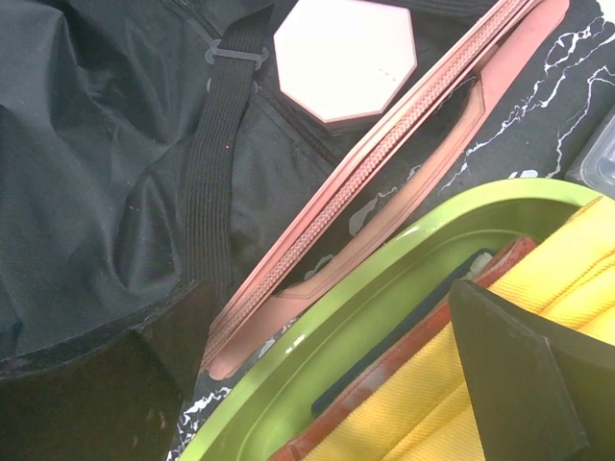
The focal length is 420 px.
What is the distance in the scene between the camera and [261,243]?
0.715 ft

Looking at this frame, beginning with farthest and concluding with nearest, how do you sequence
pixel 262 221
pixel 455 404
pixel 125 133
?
1. pixel 125 133
2. pixel 262 221
3. pixel 455 404

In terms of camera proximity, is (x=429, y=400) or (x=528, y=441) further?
(x=429, y=400)

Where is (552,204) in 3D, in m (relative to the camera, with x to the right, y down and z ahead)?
(0.102, -0.011, 0.166)

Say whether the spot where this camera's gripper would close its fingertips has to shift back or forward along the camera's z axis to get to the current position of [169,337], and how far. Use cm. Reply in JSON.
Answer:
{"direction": "back", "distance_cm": 3.8}

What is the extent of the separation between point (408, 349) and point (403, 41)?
0.454ft

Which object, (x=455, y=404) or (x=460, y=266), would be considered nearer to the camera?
(x=455, y=404)

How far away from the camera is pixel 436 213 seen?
170mm

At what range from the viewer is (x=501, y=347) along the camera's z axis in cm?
9.9

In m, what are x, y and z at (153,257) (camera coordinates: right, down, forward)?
(-0.092, 0.016, 0.256)

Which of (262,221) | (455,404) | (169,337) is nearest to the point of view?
(169,337)

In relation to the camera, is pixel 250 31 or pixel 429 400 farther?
pixel 250 31

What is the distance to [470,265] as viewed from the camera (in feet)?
0.73

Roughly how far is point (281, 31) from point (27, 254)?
18.0 cm

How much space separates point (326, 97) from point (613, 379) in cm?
15.9

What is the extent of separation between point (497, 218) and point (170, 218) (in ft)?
0.57

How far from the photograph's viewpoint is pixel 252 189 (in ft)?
0.72

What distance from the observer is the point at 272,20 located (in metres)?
0.21

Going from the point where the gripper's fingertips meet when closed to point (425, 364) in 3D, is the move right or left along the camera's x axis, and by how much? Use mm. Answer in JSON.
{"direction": "right", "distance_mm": 35}

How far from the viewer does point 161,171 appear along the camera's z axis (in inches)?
9.22

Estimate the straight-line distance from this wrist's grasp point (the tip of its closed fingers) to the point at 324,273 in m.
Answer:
0.04

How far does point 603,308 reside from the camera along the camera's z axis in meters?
0.13

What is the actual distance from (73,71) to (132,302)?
0.14 m

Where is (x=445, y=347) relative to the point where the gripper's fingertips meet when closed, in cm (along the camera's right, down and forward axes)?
(4.2, 2.2, 0.1)

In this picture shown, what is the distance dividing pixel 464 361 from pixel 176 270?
18.1 centimetres

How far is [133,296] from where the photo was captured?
0.26 meters

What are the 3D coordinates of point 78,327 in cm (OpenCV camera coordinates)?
(-12.5, 5.4, 23.6)
